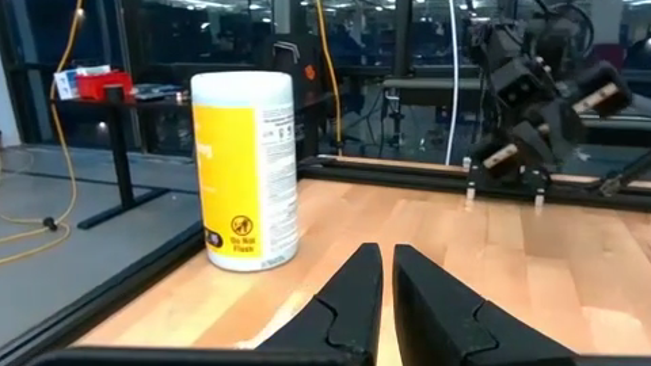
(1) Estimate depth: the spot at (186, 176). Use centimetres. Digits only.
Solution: 371.5
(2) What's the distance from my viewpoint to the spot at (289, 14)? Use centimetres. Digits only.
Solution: 356.0
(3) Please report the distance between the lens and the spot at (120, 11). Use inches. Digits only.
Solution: 153.8
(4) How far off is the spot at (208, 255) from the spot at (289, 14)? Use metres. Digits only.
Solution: 3.367
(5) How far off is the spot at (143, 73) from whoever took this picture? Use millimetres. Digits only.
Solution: 4031
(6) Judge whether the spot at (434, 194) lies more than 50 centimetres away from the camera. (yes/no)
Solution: Yes.
